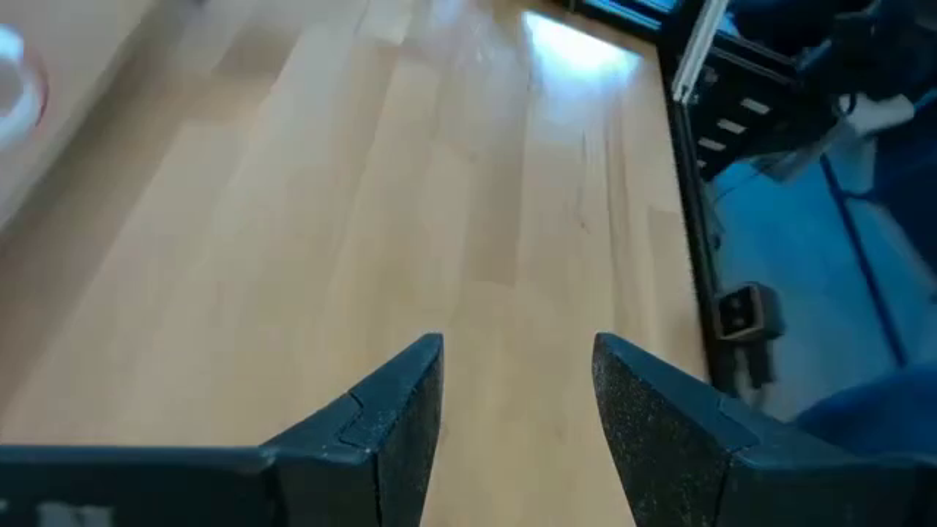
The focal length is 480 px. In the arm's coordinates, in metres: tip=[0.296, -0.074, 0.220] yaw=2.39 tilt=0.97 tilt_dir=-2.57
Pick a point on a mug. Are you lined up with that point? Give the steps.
Mug: pixel (24, 87)
Where the gripper would land, going straight down: (365, 492)
Gap right in the picture ≈ -0.199 m
Gap up in the picture ≈ 0.153 m
Picture right, in the arm's axes = (cos(yaw), sin(yaw)) = (cos(2.39), sin(2.39)) = (-0.731, 0.683)
Picture up, in the arm's axes = (-sin(yaw), cos(yaw)) = (-0.683, -0.731)
Move = gap right * picture right + gap up * picture up = -0.199 * (-0.731, 0.683) + 0.153 * (-0.683, -0.731) = (0.041, -0.248) m
Goal = tip + move = (0.296, -0.074) + (0.041, -0.248) = (0.337, -0.322) m
Length of the move = sqrt(0.041^2 + (-0.248)^2) = 0.251 m
Lined up (within 0.02 m)? 0.251 >= 0.02, so no
